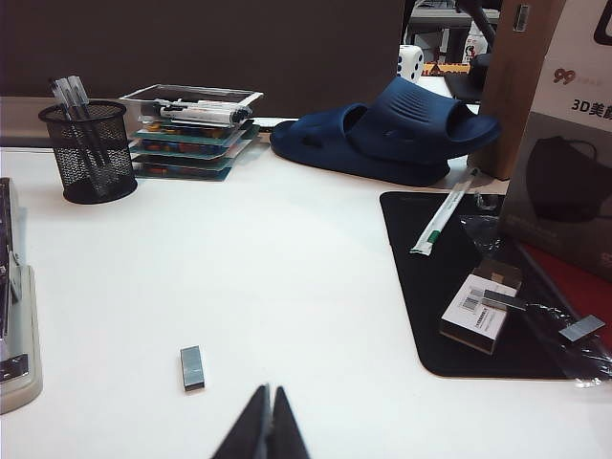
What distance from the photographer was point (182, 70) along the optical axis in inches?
28.44

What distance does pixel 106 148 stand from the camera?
494mm

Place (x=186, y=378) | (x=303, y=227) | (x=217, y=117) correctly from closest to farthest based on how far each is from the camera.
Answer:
(x=186, y=378) < (x=303, y=227) < (x=217, y=117)

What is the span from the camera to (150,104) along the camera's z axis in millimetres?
603

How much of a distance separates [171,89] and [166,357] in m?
0.465

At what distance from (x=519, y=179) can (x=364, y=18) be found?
397 millimetres

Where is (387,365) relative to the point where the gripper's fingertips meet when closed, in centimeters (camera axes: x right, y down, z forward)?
(6.1, 5.8, 20.5)

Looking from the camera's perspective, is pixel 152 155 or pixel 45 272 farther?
pixel 152 155

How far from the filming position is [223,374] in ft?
0.960

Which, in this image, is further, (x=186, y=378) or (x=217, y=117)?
(x=217, y=117)

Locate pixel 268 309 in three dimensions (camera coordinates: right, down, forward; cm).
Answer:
(-3.5, 6.5, 35.0)

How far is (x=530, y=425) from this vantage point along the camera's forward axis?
262 millimetres

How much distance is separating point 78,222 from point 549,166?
0.469 m

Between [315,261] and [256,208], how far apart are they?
126 mm

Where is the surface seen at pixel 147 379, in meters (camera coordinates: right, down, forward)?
(-0.108, 0.100, 0.288)

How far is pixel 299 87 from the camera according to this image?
2.392ft

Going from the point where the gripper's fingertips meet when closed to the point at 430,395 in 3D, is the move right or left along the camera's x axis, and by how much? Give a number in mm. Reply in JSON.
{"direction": "right", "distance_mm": 85}

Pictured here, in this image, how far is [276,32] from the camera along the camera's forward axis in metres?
0.687

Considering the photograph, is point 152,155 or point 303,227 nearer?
point 303,227

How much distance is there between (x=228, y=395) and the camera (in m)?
0.278

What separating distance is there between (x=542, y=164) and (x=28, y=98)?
76.2 centimetres

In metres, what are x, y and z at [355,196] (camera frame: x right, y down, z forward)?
(0.054, -0.039, 0.535)

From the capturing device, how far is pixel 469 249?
0.427 metres

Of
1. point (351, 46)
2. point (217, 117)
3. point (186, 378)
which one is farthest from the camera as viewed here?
point (351, 46)

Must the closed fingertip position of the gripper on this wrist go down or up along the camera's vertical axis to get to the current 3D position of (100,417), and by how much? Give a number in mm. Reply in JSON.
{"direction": "down", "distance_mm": 77}

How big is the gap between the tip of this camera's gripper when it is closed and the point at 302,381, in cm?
20.3

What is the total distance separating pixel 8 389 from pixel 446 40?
4.831 m
